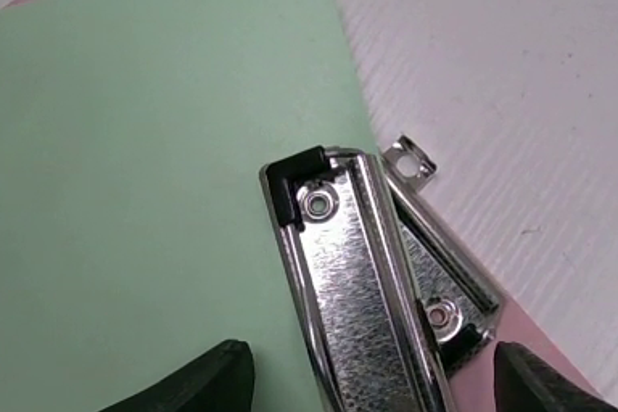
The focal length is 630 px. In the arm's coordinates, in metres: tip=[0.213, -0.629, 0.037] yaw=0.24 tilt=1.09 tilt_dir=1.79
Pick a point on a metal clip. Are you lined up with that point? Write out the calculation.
Metal clip: at (370, 341)
Spot straight below the gripper: (370, 354)
Offset right in the image ≈ 0.000 m
Offset up in the image ≈ 0.003 m
Image right, in the arm's axes = (cos(yaw), sin(yaw)) = (cos(0.24), sin(0.24)) = (0.971, 0.238)
Image up, in the arm's axes = (-sin(yaw), cos(yaw)) = (-0.238, 0.971)
Move = offset right · image right + offset up · image up = 0.000 · (0.971, 0.238) + 0.003 · (-0.238, 0.971) = (-0.001, 0.003) m
Target = tip + move = (0.213, -0.629) + (-0.001, 0.003) = (0.212, -0.626) m
Distance to move = √((-0.001)² + 0.003²) = 0.003 m
Lined up (within 0.02 m)? 0.003 < 0.02, so yes
